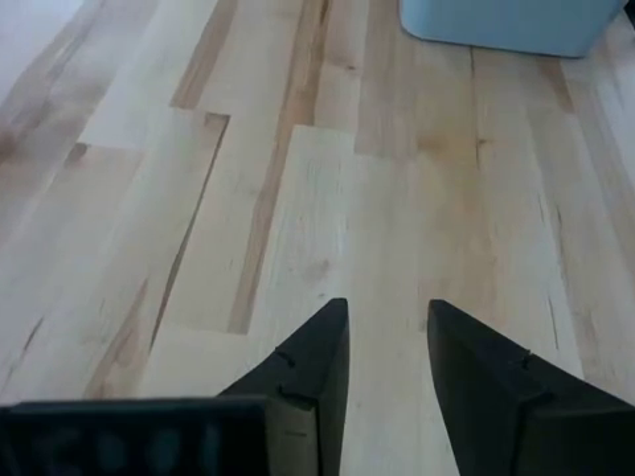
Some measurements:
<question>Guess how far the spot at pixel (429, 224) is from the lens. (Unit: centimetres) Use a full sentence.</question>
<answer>The spot at pixel (429, 224) appears at a camera distance of 26.2 centimetres.</answer>
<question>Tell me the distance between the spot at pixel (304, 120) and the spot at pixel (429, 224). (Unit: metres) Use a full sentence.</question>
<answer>The spot at pixel (304, 120) and the spot at pixel (429, 224) are 0.116 metres apart.</answer>
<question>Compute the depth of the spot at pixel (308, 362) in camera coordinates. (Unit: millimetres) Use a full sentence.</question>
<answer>The spot at pixel (308, 362) appears at a camera distance of 71 millimetres.</answer>
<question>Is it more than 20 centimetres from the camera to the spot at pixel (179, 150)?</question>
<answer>Yes</answer>
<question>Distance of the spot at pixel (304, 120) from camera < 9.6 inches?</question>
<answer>No</answer>
